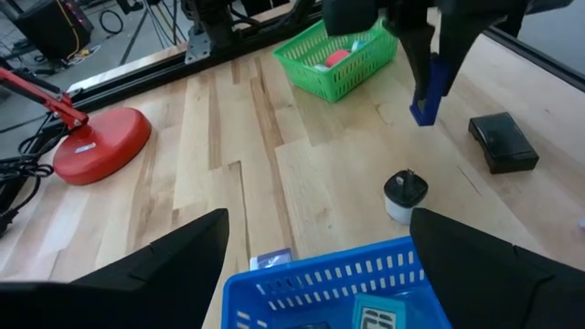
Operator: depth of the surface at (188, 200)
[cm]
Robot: 34.2 centimeters.
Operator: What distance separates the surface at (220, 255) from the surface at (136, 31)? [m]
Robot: 4.304 meters.
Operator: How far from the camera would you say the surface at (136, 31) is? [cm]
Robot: 357.0 centimeters.
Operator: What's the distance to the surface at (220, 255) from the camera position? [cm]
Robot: 9.7 centimeters.
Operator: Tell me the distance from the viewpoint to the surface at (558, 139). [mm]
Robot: 266 millimeters.
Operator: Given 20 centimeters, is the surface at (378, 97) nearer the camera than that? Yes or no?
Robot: No.
